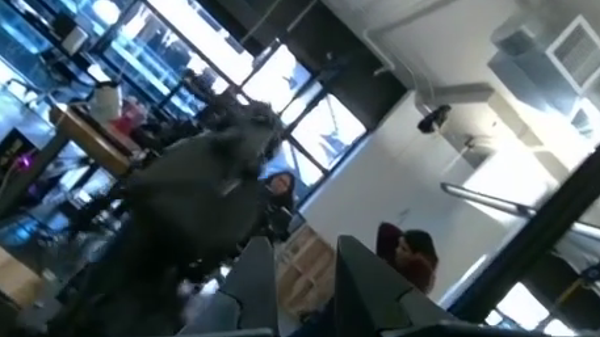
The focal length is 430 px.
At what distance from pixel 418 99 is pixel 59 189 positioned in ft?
11.54

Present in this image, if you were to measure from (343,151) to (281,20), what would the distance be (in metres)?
1.49

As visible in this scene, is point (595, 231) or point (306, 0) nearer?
point (595, 231)

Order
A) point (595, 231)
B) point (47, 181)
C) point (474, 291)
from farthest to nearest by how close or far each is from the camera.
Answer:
point (595, 231) → point (47, 181) → point (474, 291)

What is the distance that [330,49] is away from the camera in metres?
4.53

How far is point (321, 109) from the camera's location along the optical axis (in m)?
4.55

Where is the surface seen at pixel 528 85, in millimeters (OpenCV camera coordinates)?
(1395, -504, 2765)

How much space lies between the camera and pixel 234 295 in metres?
0.07

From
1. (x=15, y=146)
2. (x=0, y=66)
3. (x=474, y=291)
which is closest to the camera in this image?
(x=474, y=291)

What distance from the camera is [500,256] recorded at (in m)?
0.56

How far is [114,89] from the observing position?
1.90 metres

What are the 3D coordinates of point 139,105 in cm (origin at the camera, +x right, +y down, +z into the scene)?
(-91.4, -35.8, 236.3)

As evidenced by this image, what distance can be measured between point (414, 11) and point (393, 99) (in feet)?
3.68

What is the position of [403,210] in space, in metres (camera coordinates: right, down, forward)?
(1.074, 0.446, 4.563)

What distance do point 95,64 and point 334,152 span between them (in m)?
2.50

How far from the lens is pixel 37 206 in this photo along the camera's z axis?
88.95 inches

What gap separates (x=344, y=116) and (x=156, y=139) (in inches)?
115.08

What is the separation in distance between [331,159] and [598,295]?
310.4cm

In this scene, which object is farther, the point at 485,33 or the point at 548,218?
the point at 485,33

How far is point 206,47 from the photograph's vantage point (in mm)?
4098

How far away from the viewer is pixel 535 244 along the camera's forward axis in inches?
21.72

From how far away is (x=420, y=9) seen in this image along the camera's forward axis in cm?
358.7

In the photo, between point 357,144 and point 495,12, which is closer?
point 495,12
